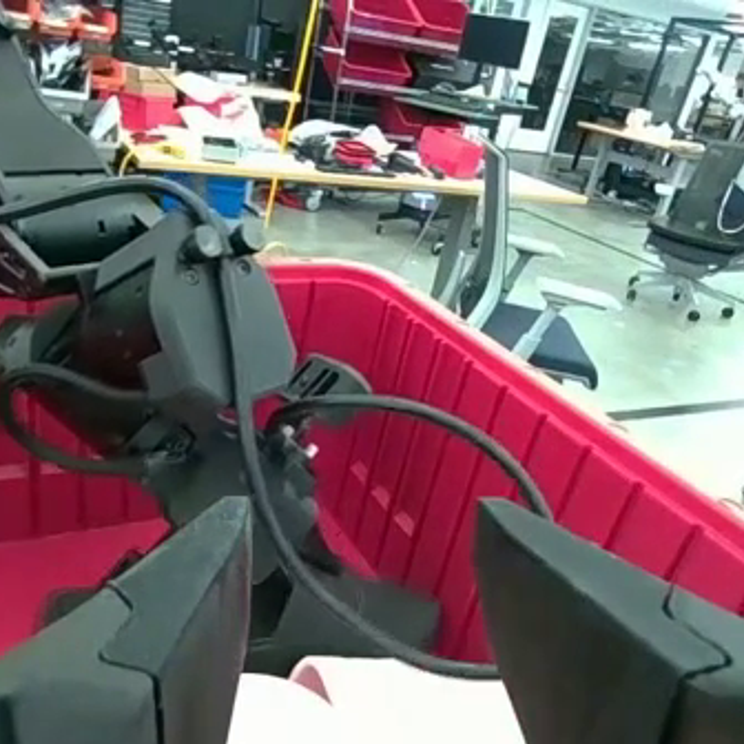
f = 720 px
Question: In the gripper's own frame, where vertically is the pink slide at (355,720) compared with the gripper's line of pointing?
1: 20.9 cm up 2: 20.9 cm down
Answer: 2

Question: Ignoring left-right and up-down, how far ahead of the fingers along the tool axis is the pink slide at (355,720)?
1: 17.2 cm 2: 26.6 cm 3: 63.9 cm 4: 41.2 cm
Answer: 1

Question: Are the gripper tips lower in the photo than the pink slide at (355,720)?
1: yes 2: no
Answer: 2

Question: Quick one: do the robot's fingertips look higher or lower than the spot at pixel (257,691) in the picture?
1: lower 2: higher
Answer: 2

